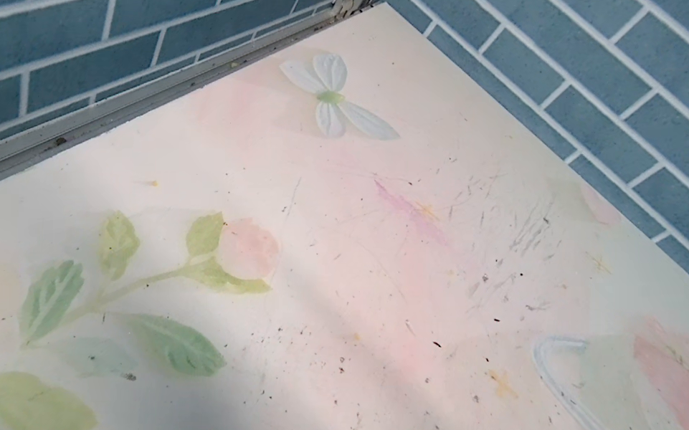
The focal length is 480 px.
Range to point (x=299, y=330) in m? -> It's roughly 0.289 m from the lens.
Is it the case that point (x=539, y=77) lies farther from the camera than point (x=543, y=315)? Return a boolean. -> true
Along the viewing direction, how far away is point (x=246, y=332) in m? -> Somewhere near 0.267 m.
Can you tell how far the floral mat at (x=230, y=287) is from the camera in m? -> Maybe 0.279 m.
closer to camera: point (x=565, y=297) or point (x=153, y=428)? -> Should be point (x=153, y=428).
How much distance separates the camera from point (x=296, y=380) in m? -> 0.267 m, roughly.
